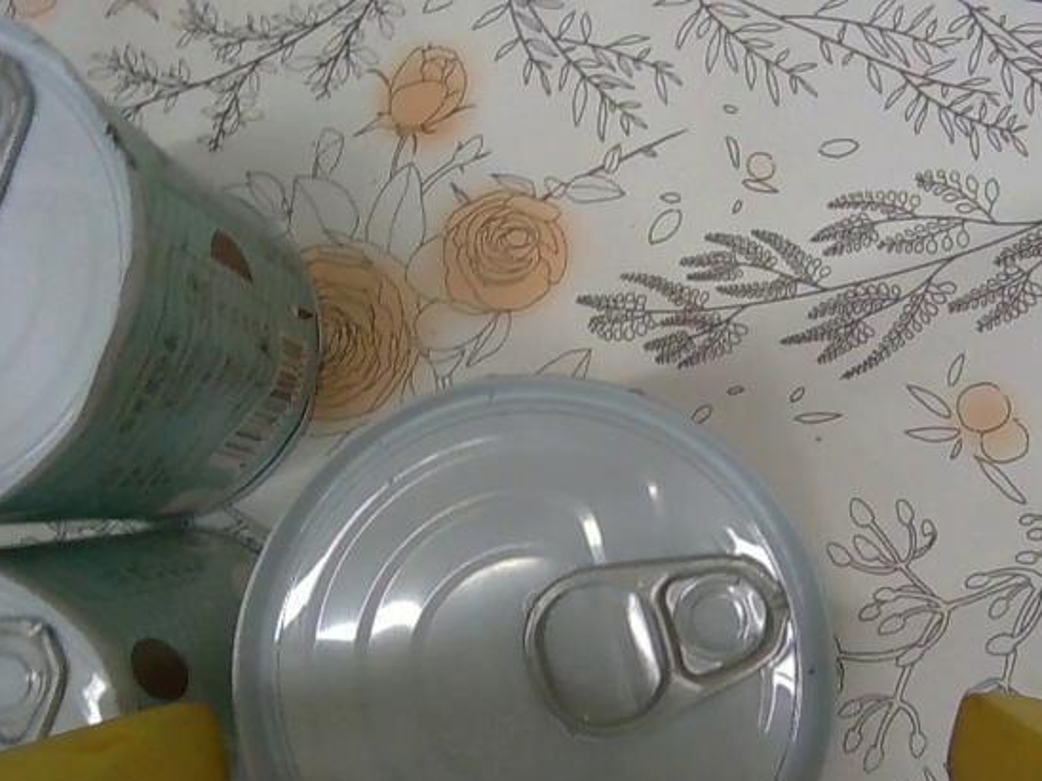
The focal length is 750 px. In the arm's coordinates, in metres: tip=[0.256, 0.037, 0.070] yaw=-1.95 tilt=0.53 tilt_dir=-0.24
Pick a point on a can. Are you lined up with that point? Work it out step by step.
Can: pixel (539, 648)
Where the gripper would land: (589, 738)
Offset right in the image ≈ -0.006 m
Offset up in the image ≈ 0.013 m
Image right, in the arm's axes = (cos(yaw), sin(yaw)) = (cos(-1.95), sin(-1.95)) = (-0.370, -0.929)
Image up, in the arm's axes = (-sin(yaw), cos(yaw)) = (0.929, -0.370)
Move = offset right × image right + offset up × image up = -0.006 × (-0.370, -0.929) + 0.013 × (0.929, -0.370) = (0.014, 0.001) m
Goal = tip + move = (0.256, 0.037) + (0.014, 0.001) = (0.270, 0.038) m
Distance to move = √(0.014² + 0.001²) = 0.014 m
Lined up (within 0.02 m)? 0.014 < 0.02, so yes
